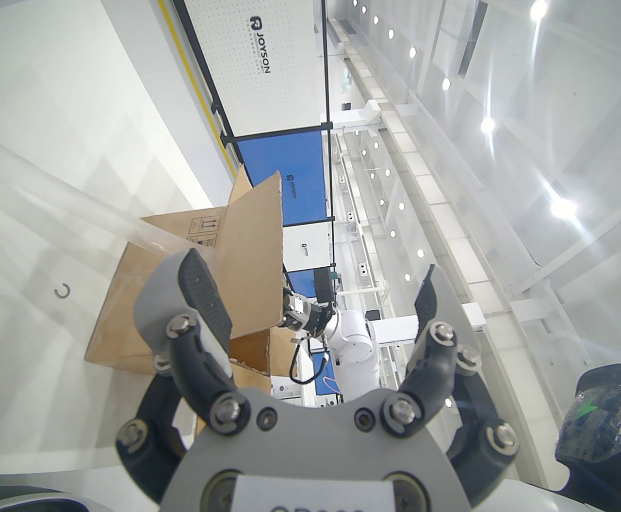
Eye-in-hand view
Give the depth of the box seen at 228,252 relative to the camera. 342 millimeters
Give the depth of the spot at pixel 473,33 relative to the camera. 3678 millimeters
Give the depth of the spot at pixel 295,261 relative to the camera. 4614 millimeters
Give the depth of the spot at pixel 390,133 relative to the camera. 6053 millimeters
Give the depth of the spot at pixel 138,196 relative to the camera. 399 millimeters
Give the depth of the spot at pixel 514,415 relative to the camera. 3730 millimeters
